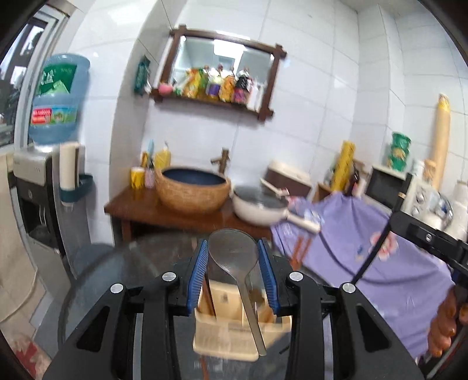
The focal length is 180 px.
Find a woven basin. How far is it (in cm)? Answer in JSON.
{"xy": [193, 187], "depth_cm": 73.2}
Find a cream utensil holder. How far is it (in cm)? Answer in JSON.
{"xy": [225, 336], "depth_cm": 21.6}
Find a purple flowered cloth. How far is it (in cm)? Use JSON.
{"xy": [366, 243], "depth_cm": 70.7}
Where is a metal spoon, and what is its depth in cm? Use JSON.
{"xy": [234, 257], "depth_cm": 12.6}
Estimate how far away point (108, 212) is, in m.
0.676
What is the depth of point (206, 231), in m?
0.716
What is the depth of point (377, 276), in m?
0.544
